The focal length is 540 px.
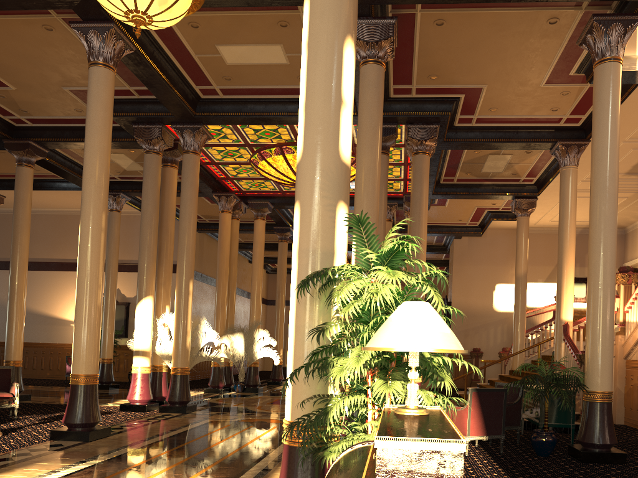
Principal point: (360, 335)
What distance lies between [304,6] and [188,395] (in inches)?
352

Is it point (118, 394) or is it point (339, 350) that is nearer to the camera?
point (339, 350)

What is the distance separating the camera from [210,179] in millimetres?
15269

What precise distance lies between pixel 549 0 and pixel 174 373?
895 centimetres

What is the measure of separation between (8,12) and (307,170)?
7.73 meters

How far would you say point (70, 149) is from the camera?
1349 cm

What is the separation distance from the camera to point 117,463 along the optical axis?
20.2 feet

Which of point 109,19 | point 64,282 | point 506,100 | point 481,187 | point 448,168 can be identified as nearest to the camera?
point 109,19

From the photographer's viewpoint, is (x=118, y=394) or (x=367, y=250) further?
(x=118, y=394)

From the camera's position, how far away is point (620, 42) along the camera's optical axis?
7.22 m

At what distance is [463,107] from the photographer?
10.6 metres

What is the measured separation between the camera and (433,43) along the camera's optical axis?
27.8ft

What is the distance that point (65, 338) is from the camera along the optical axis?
65.5 feet

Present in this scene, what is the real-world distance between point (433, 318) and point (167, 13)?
15.8ft

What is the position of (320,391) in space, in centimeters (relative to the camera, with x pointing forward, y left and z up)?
(329, 24, -34)

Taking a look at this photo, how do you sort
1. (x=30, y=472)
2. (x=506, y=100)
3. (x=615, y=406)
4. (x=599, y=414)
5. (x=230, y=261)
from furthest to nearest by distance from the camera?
(x=230, y=261), (x=615, y=406), (x=506, y=100), (x=599, y=414), (x=30, y=472)

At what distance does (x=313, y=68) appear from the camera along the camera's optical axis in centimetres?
336

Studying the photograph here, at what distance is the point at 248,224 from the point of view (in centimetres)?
2098

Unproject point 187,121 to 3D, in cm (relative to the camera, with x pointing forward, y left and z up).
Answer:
(1094, 358, 432)

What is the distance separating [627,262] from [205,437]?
707 inches

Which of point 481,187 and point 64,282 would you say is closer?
point 481,187

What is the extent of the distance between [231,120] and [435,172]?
5240 millimetres

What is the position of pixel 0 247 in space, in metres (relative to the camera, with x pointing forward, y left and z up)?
(20.25, 13.56, 3.29)
